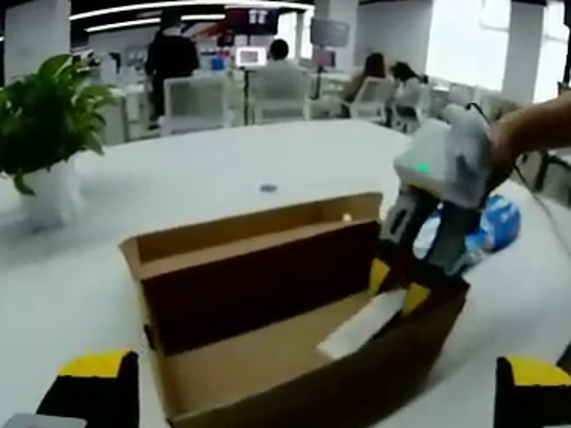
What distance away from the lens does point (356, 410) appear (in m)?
0.26

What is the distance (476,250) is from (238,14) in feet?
10.73

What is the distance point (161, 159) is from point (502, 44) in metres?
4.88

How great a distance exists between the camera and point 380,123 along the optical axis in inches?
124.32

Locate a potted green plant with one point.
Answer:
(32, 123)

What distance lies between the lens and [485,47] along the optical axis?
3660 millimetres

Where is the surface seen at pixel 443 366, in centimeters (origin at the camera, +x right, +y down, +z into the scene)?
(16.7, 16.8, 29.0)

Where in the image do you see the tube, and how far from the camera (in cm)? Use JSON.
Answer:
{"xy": [359, 327], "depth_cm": 27.5}

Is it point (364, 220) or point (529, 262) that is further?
point (529, 262)

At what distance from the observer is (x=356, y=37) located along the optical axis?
558.7 centimetres

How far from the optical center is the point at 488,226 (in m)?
0.48

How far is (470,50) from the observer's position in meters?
3.91

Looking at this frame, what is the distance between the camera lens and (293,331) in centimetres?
34.6

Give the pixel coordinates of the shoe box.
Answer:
(302, 372)

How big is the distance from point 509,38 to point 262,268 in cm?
502.6

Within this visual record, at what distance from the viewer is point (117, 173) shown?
2.568ft

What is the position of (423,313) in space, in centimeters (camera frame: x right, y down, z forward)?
(11.7, 8.7, 24.9)

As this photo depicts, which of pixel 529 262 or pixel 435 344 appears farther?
pixel 529 262

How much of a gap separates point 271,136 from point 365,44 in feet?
18.71

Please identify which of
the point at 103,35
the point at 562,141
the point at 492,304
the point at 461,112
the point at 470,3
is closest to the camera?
the point at 461,112
